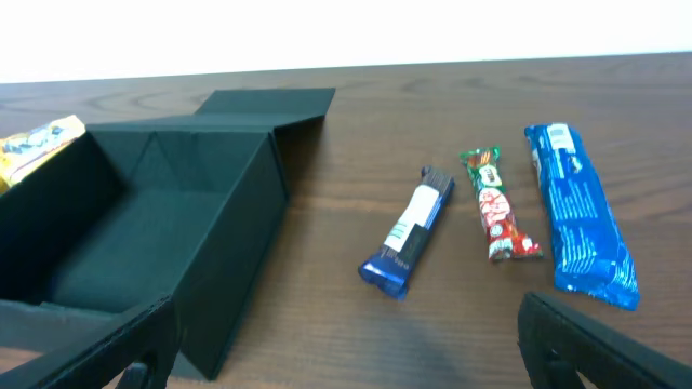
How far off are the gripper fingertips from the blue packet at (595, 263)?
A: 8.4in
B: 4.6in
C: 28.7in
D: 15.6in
A: 8.4in
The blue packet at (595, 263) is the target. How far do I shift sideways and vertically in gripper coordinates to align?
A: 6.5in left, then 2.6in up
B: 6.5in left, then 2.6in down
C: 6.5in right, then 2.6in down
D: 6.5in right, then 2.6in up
C: 6.5in right, then 2.6in down
